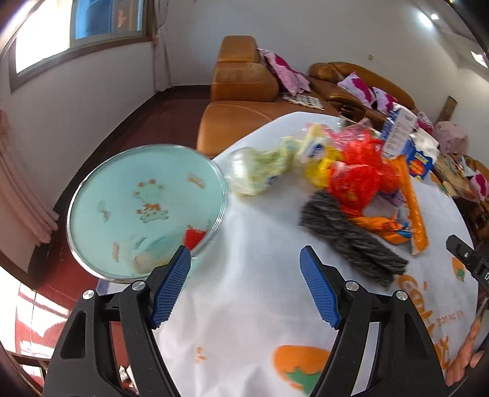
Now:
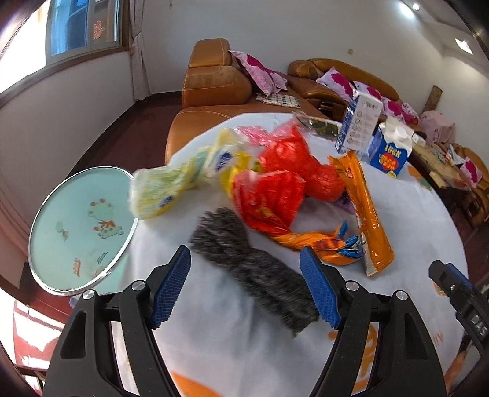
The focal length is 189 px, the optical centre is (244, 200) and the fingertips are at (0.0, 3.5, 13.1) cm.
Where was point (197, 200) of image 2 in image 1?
[287, 183]
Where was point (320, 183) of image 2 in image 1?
[385, 177]
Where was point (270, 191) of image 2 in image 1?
[357, 179]
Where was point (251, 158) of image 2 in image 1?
[335, 151]
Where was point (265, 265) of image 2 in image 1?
[366, 235]
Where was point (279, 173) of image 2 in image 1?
[363, 166]
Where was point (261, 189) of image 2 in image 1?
[350, 177]
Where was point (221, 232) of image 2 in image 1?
[331, 208]
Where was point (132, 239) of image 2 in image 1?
[224, 217]
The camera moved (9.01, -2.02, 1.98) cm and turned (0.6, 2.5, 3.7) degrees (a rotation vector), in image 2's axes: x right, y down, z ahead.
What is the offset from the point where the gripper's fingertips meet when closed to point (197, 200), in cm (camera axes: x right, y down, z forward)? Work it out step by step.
Same point in image 1: (287, 183)
Lens distortion: small
With the camera's turn undone = (287, 183) rotated by (-0.6, -2.5, -3.7) degrees = (277, 183)
Disparity in x = 277 - 197 = 80 px
Pixels from centre = 277 - 244 = 33 px
Depth = (focal length * move right - pixels from centre * move ahead) / disparity = (189 * 9.01 - 33 * 1.98) / 80 = (1702.89 - 65.34) / 80 = 1637.55 / 80 = 20.5 cm
Right of the camera ~ -5.3 cm
Down from the camera ~ 0.0 cm
Offset = (right, down, depth) - fingertips = (-5.3, 0.0, 20.5) - (0.0, 3.5, 13.1) = (-5.3, -3.5, 7.4) cm
If I closed now, would that point be between the fingertips? no
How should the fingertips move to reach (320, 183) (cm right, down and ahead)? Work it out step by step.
Same point in image 1: (385, 177)
Lens distortion: too large to triangulate
Depth ~ 17.2 cm
Right of the camera ~ 7.3 cm
Down from the camera ~ -1.7 cm
Offset = (right, down, depth) - fingertips = (7.3, -1.7, 17.2) - (0.0, 3.5, 13.1) = (7.3, -5.2, 4.1) cm
If I closed now, would that point be between the fingertips? no
